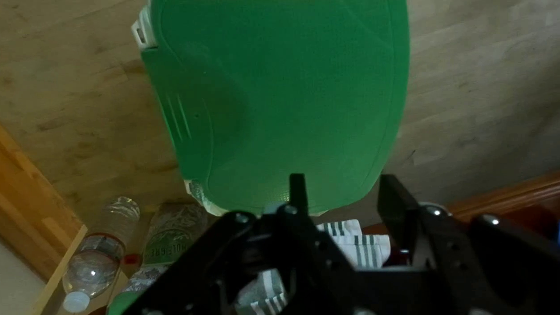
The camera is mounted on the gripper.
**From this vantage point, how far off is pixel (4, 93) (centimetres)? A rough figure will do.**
46 cm

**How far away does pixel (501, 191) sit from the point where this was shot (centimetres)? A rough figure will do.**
50 cm

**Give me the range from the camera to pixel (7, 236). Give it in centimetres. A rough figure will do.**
166 cm

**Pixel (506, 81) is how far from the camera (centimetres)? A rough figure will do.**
54 cm

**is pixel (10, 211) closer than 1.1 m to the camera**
No

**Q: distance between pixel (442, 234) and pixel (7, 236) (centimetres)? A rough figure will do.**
215 cm

